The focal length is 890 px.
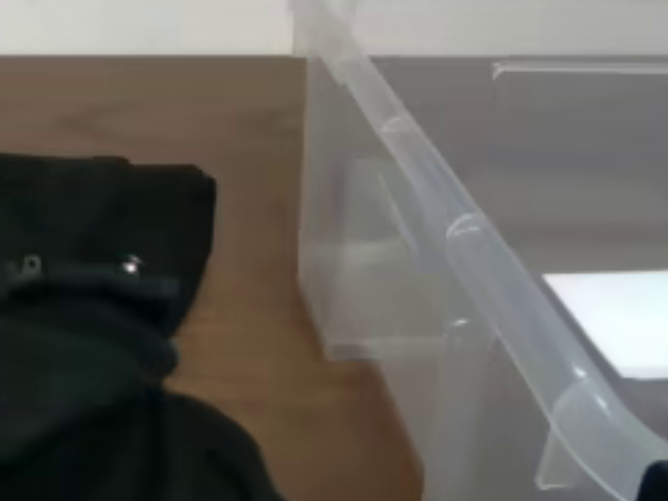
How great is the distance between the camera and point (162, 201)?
39.4 cm

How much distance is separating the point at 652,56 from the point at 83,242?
0.876 ft

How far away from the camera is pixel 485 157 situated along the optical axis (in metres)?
0.417

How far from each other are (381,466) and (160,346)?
0.093 m

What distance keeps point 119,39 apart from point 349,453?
1.190 ft

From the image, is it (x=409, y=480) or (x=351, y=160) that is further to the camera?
(x=409, y=480)

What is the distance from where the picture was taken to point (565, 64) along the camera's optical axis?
406 millimetres

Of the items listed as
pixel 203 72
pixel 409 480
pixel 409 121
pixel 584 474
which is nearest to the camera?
pixel 584 474

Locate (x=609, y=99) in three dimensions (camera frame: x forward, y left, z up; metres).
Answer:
(0.420, -0.120, 0.068)

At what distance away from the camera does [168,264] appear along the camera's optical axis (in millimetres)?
371

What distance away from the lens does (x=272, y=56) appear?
0.624 metres

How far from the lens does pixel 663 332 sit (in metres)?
0.405

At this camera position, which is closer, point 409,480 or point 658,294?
point 409,480

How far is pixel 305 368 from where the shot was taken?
1.191 ft

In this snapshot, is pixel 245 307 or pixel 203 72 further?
pixel 203 72

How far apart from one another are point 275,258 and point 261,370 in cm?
8.0

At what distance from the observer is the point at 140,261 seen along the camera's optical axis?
356 mm

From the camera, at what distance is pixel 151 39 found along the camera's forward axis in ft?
1.930

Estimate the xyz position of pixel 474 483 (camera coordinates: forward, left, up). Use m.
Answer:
(0.240, -0.035, -0.059)

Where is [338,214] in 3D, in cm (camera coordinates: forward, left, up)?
(34.6, 0.0, 1.4)

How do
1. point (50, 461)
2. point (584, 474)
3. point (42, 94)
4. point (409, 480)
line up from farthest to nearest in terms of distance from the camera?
point (42, 94)
point (409, 480)
point (50, 461)
point (584, 474)

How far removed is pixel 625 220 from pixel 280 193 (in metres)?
0.169
